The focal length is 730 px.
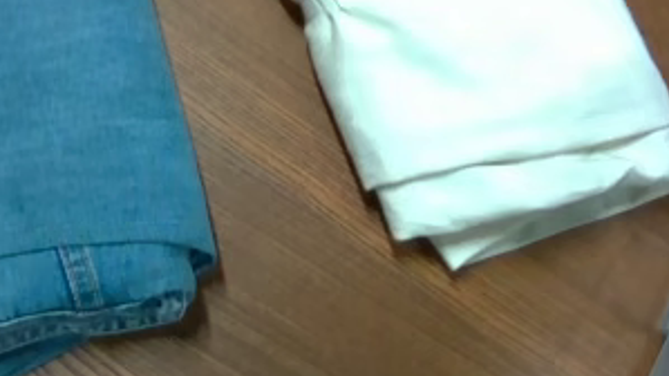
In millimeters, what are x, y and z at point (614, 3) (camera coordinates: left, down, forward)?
(-146, -96, 410)

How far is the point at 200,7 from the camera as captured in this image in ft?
1.308

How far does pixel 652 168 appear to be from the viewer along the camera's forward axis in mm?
393

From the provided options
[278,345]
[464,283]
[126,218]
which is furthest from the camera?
[464,283]

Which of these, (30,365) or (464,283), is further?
(464,283)

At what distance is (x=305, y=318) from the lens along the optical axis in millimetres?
361

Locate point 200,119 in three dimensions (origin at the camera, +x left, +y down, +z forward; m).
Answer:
(0.071, -0.035, 0.380)

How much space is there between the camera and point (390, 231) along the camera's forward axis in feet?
1.263

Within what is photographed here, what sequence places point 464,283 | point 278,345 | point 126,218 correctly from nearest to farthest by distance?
point 126,218 → point 278,345 → point 464,283

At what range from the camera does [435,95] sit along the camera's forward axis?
0.368 m

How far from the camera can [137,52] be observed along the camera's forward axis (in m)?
0.339

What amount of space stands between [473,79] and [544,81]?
3.8 centimetres

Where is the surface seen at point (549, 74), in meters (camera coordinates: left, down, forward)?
(-0.106, -0.055, 0.383)

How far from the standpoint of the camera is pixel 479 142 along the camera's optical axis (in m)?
0.365

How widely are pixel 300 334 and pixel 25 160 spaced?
0.504 feet

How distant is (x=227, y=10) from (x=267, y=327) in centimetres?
17.3

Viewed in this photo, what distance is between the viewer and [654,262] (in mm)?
419

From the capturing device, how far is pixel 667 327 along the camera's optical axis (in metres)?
0.406

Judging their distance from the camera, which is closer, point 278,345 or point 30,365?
point 30,365

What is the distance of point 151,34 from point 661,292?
0.305 m

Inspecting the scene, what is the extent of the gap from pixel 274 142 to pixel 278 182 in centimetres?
2.2

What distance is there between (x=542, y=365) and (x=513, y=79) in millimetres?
148
